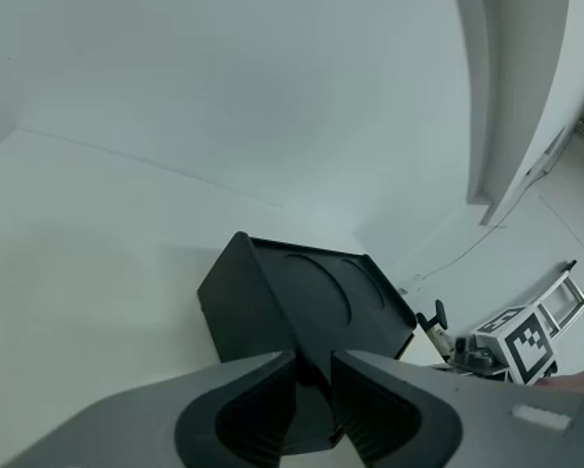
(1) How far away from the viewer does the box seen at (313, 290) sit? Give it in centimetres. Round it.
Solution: 13 centimetres
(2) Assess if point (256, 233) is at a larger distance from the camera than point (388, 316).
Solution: Yes
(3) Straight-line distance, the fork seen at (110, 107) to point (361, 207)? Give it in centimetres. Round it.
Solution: Not visible
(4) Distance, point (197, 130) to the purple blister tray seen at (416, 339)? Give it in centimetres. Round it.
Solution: Can't see any purple blister tray
